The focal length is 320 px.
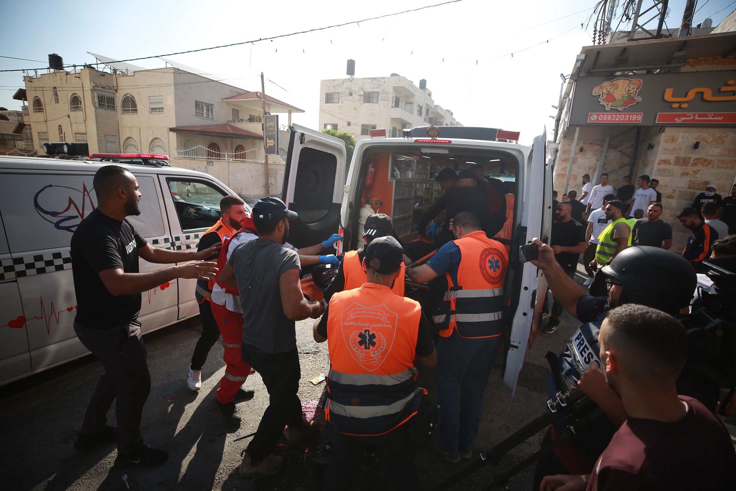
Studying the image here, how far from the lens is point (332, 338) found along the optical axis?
1.55 meters

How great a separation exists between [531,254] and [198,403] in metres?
2.83

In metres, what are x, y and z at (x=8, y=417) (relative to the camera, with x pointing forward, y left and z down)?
(2.44, 2.73, 1.31)

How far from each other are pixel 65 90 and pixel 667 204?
35.9 metres

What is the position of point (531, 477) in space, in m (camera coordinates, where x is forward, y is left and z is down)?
(2.14, -1.09, 1.55)

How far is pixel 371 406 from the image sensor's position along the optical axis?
1490 millimetres

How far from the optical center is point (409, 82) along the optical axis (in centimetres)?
3161

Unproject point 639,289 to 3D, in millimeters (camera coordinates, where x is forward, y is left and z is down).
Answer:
(1343, -1133, 184)

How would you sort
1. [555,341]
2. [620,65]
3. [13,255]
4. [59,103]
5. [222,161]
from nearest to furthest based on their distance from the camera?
[13,255], [555,341], [620,65], [222,161], [59,103]

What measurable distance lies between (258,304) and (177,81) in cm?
2623

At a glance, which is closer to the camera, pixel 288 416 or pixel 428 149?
pixel 288 416

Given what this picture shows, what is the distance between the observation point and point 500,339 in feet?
7.76

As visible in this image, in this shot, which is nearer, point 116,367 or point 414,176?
point 116,367

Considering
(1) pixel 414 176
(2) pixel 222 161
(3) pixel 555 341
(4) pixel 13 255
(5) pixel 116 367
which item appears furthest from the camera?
(2) pixel 222 161

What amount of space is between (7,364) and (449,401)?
330 centimetres

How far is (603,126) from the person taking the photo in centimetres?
1036

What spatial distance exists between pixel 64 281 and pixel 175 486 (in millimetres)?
1938

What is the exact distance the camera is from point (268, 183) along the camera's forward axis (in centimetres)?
2159

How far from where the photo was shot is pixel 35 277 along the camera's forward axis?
2.53m

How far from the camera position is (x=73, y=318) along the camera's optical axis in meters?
2.80

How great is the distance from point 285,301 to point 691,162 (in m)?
11.3

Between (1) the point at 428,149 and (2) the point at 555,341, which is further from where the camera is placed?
(2) the point at 555,341

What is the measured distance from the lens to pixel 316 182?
13.9 feet
